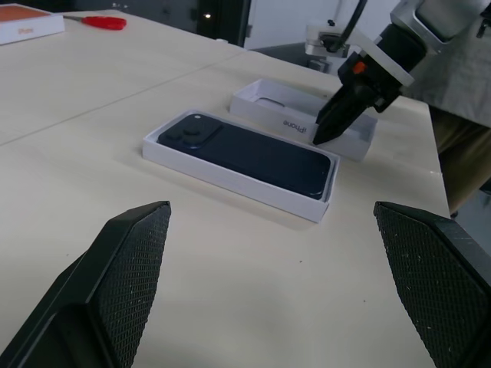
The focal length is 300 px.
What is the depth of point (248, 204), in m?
0.255
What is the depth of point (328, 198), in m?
0.244
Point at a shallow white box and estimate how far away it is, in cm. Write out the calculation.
Position in the image: (218, 172)
Opposite edges: (153, 131), (330, 190)
Apparent size = sqrt((330 - 153)^2 + (190 - 131)^2) = 187 px
True size ≈ 17.0 cm
Distance from the camera = focal length * true size / apparent size = 300 * 17.0 / 187 = 27.3 cm
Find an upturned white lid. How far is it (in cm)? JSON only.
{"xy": [292, 122], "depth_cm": 37.1}
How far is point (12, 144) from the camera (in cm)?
26.3
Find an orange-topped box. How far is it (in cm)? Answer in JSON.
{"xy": [26, 21], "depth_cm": 46.7}
